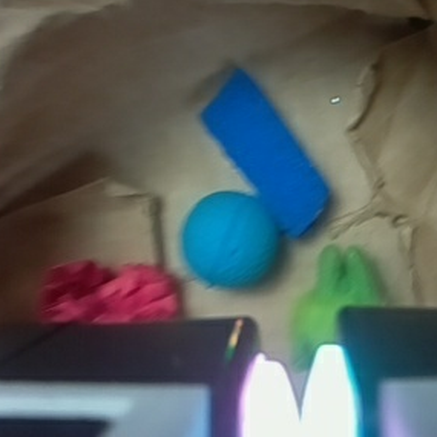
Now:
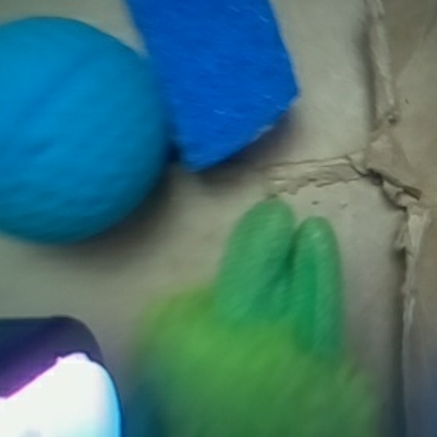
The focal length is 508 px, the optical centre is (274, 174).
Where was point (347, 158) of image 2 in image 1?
[366, 208]
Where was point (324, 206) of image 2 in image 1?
[361, 234]
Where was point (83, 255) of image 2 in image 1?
[255, 289]
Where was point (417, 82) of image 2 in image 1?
[388, 160]
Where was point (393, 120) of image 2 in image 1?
[381, 185]
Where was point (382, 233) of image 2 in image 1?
[393, 240]
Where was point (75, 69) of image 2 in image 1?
[236, 217]
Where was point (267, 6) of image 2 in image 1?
[303, 157]
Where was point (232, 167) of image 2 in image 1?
[311, 228]
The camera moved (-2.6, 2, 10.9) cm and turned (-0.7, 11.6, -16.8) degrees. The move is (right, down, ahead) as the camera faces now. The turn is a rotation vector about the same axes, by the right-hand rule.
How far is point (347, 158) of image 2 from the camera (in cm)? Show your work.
Match in image 1: (366, 208)
Lens distortion: small
Corrected for the turn = (366, 208) rotated by (0.7, -11.6, 16.8) degrees = (251, 211)
Shift in x = 251 − 347 = -96 px
Pixels from centre = 251 − 274 = -23 px
Depth = (focal length × move right − pixels from centre × move ahead) ÷ shift = (508 × (-2.6) − (-23) × 10.9) ÷ (-96) = (-1320.8 − (-250.7)) ÷ (-96) = -1070.1 ÷ (-96) = 11.1 cm
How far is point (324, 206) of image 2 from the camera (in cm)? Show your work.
Match in image 1: (361, 234)
Lens distortion: small
Corrected for the turn = (361, 234) rotated by (0.7, -11.6, 16.8) degrees = (239, 235)
Shift in x = 239 − 324 = -85 px
Pixels from centre = 239 − 274 = -35 px
Depth = (focal length × move right − pixels from centre × move ahead) ÷ shift = (508 × (-2.6) − (-35) × 10.9) ÷ (-85) = (-1320.8 − (-381.5)) ÷ (-85) = -939.3 ÷ (-85) = 11.1 cm
